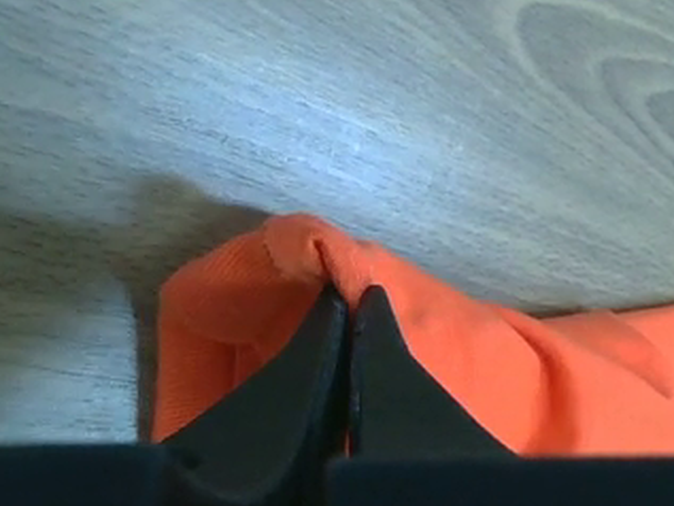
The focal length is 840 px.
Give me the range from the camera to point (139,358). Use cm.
Around 16.4 centimetres.
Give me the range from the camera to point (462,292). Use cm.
Around 20.5 centimetres.
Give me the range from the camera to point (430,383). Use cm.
Around 9.9 centimetres.
